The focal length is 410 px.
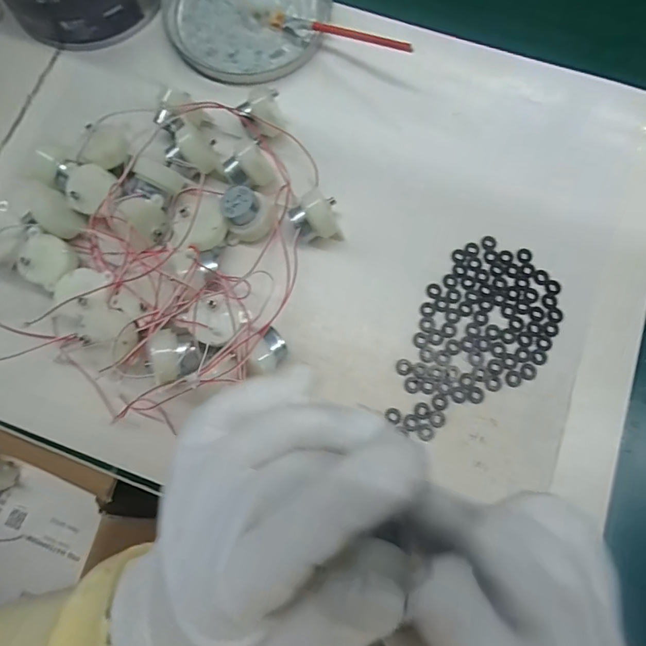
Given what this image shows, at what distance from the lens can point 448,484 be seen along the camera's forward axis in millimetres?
251

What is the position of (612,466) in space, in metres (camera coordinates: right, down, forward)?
(0.179, 0.089, 0.253)

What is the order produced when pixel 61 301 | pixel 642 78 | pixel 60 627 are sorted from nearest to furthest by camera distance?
pixel 60 627
pixel 61 301
pixel 642 78

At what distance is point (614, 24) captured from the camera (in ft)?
2.489

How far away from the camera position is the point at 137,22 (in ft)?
1.053

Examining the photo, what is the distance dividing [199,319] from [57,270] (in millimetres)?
93

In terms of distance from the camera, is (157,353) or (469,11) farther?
(469,11)

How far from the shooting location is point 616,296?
10.86 inches

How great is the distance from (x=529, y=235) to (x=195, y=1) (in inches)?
12.73

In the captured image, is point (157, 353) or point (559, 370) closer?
point (157, 353)

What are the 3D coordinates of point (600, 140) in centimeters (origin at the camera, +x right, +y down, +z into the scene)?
(20.4, -13.4, 30.1)

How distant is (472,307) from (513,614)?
0.184 m

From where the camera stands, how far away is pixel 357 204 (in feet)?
0.962

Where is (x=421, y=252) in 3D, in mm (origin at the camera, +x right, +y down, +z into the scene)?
(69, -50, 286)

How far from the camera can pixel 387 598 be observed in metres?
0.112

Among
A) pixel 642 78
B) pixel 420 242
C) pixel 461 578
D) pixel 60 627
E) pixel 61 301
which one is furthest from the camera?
pixel 642 78

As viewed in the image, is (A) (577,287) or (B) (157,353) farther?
(A) (577,287)

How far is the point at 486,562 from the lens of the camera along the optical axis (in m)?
0.129

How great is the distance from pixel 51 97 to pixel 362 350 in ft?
1.002

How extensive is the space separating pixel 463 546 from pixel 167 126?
300 millimetres

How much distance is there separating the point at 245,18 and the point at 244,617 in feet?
1.281

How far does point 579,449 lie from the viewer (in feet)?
0.835

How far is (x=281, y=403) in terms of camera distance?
16.8 centimetres
